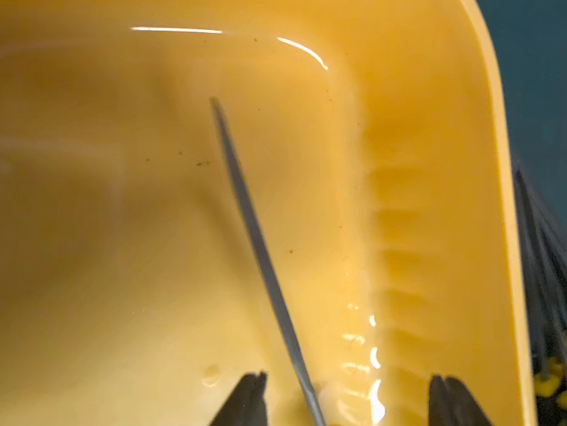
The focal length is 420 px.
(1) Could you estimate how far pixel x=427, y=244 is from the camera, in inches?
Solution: Approx. 5.7 in
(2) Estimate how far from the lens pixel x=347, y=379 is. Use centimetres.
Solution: Approx. 17.3 cm
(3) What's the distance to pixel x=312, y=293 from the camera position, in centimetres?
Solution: Approx. 16.5 cm
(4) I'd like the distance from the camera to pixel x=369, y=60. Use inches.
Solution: Approx. 5.8 in
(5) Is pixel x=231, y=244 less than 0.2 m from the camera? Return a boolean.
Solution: True
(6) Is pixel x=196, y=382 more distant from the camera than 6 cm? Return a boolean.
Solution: True
